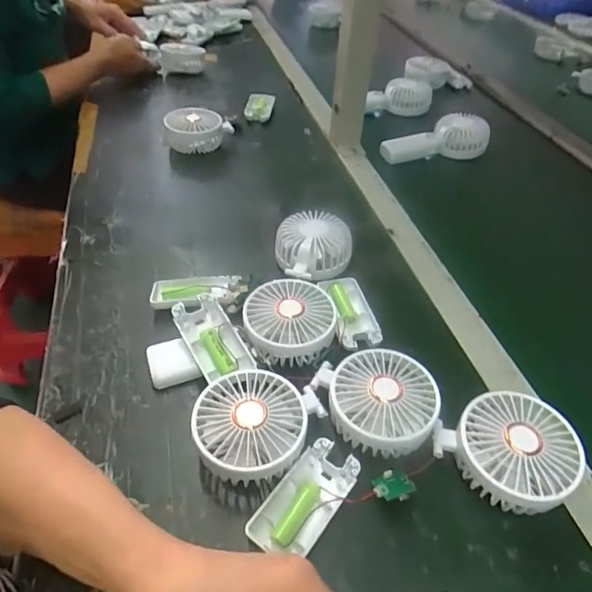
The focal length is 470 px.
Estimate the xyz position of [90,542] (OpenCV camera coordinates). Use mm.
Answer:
(-105, 126, 239)

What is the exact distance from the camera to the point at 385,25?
41.42 inches

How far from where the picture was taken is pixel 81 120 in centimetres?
79.9

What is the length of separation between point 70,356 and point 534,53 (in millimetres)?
1315

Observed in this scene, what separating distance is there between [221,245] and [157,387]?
0.218 meters

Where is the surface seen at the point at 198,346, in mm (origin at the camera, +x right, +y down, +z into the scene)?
(-89, 46, 425)

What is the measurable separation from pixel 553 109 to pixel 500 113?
0.778 ft

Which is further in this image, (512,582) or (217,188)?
(217,188)

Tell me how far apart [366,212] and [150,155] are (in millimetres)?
367

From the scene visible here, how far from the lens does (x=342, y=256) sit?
528 mm

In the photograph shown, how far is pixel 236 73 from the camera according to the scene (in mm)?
1004

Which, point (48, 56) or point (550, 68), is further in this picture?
point (550, 68)

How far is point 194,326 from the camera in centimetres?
44.3

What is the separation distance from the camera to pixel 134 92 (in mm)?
888

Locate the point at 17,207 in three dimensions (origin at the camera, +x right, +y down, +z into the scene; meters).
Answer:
(-0.573, -0.182, 0.965)

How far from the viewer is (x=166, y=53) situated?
919 millimetres

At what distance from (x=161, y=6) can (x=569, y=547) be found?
4.458 feet

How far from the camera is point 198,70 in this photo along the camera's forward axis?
3.198 ft

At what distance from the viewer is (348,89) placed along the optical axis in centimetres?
74.4

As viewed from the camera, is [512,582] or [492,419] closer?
[512,582]

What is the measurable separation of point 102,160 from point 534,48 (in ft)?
3.716

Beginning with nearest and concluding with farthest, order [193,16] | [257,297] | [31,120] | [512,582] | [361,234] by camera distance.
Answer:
[512,582] < [257,297] < [361,234] < [31,120] < [193,16]

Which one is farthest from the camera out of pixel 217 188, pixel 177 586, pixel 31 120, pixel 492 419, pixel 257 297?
pixel 31 120
